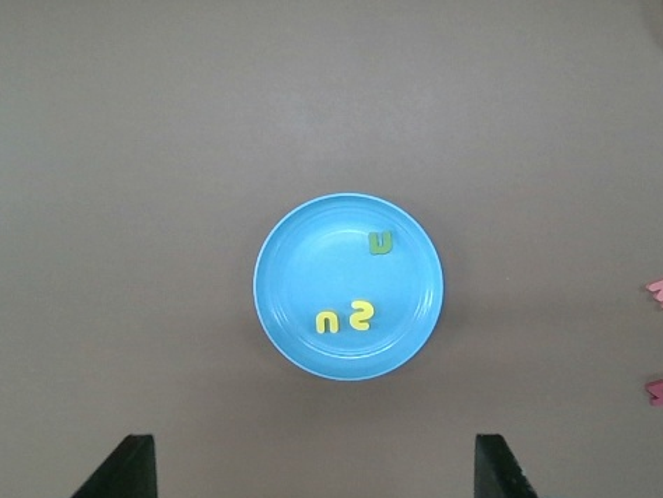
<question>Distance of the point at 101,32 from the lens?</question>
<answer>I'd say 57.8 centimeters.</answer>
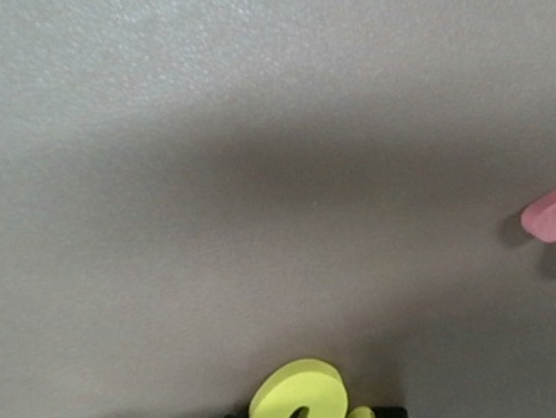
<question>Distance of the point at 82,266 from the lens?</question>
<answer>I'd say 14.4 centimeters.</answer>
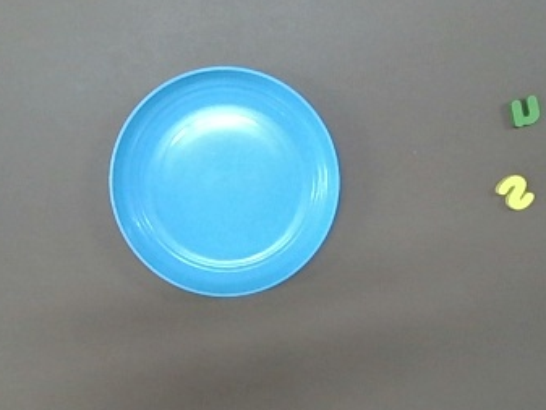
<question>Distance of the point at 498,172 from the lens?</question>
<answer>I'd say 57.8 centimeters.</answer>
